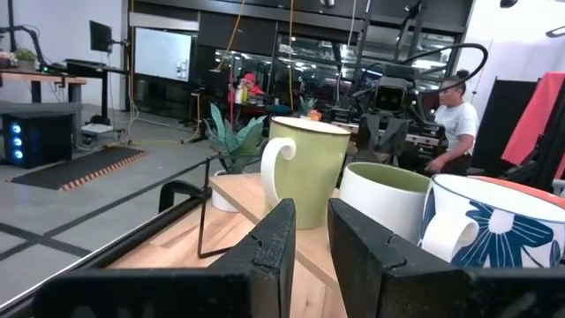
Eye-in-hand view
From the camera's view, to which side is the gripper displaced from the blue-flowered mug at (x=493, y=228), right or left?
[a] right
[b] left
b
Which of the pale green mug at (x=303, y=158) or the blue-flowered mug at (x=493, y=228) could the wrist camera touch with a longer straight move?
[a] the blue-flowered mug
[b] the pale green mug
b
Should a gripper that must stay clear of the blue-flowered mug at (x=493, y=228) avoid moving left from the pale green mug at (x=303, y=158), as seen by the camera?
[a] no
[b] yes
a
